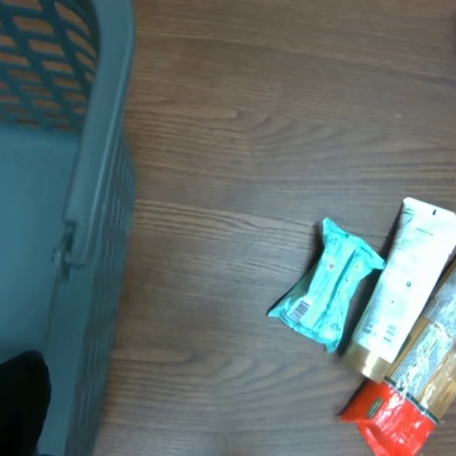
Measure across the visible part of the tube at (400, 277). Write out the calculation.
Physical size ≈ 20.4 cm
Edges: (352, 366), (438, 208)
Apparent size = sqrt((438 - 352)^2 + (366 - 208)^2) = 180 px
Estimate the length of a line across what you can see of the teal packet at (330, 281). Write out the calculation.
Physical size ≈ 12.2 cm
Edges: (300, 333), (357, 237)
Apparent size = sqrt((357 - 300)^2 + (333 - 237)^2) = 112 px
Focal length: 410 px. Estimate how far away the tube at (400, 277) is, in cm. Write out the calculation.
Distance = focal length * physical size / apparent size = 410 * 20.4 / 180 = 46.5 cm
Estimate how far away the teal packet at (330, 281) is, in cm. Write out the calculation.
Distance = focal length * physical size / apparent size = 410 * 12.2 / 112 = 44.7 cm
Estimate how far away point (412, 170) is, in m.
0.505
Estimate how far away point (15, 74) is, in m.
0.332
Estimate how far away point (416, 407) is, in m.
0.431
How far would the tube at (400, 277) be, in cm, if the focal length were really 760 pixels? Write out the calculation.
Distance = focal length * physical size / apparent size = 760 * 20.4 / 180 = 86.1 cm
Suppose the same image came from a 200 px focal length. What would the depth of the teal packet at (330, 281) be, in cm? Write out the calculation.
Distance = focal length * physical size / apparent size = 200 * 12.2 / 112 = 21.8 cm
